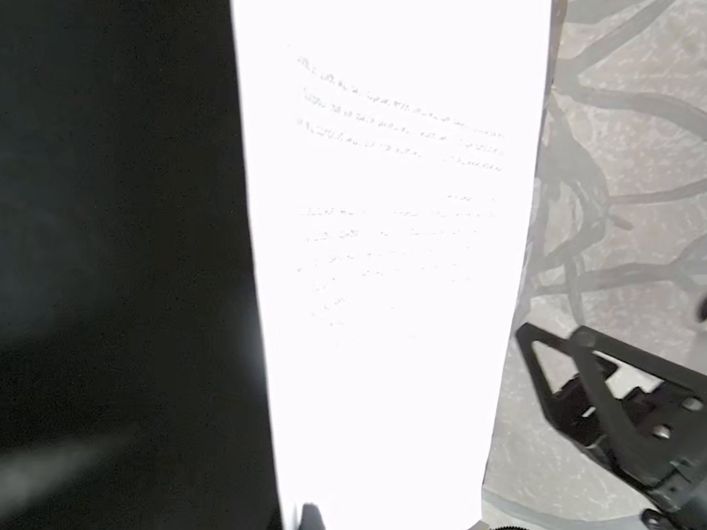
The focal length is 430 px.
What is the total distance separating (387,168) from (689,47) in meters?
0.656

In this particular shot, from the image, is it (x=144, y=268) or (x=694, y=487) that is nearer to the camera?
(x=144, y=268)

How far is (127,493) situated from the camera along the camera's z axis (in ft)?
0.259

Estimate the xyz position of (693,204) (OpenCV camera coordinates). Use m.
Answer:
(0.414, -0.068, 0.600)

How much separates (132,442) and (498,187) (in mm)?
161

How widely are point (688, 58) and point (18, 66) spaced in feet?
2.394

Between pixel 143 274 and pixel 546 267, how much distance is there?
2.214ft

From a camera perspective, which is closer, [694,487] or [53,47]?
[53,47]

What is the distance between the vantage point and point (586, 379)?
0.272 meters

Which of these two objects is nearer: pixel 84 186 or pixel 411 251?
pixel 84 186

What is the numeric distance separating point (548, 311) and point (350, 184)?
2.112ft

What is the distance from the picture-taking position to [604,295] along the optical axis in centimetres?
64.5

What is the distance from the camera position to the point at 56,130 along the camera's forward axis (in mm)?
58

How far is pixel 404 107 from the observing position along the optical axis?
0.118 m

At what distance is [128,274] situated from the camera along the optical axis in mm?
72

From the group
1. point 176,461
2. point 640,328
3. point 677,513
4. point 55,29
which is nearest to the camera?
point 55,29

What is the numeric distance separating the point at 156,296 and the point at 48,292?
2.0 cm

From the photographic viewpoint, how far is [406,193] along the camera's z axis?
0.412 feet

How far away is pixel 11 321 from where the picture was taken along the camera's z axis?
56 mm

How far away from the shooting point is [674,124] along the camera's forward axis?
23.74 inches

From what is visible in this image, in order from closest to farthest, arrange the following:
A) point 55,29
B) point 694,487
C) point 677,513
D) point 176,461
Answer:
point 55,29 < point 176,461 < point 694,487 < point 677,513

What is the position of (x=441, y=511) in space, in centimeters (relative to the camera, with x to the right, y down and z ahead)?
(3.5, 9.6, 18.2)

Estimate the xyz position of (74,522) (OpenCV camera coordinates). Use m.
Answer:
(-0.050, 0.043, 0.069)
